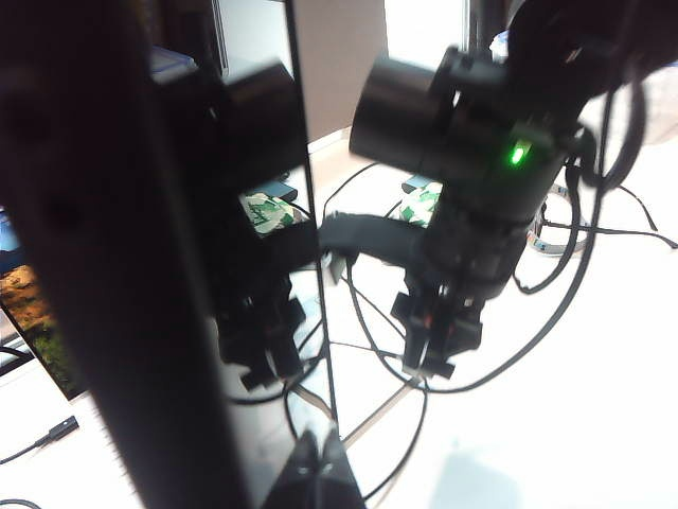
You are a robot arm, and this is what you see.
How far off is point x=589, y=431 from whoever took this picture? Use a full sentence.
The distance from the camera to point x=589, y=431 is 36.3 centimetres.
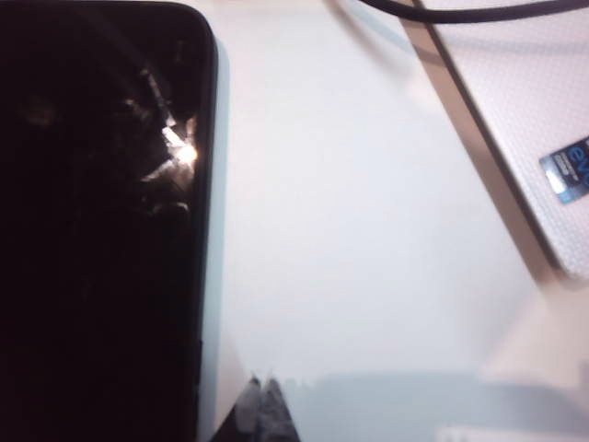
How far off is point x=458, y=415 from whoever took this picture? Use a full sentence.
The distance from the camera to point x=458, y=415 is 11.7 centimetres.
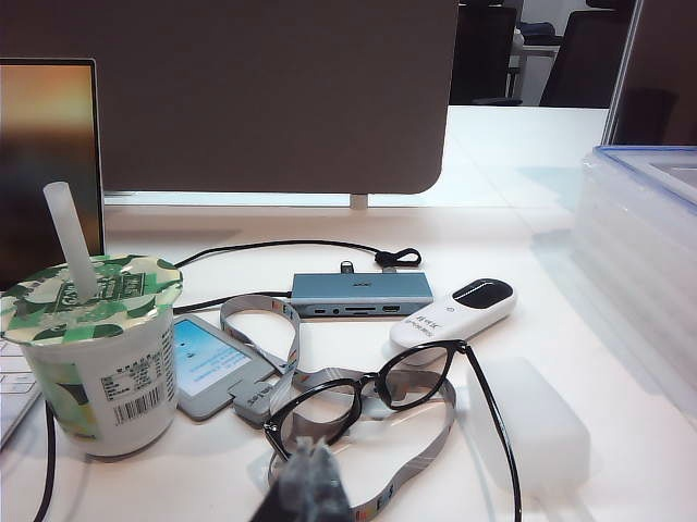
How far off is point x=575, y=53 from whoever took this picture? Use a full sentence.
The distance from the camera to point x=575, y=53 is 207.4 centimetres.
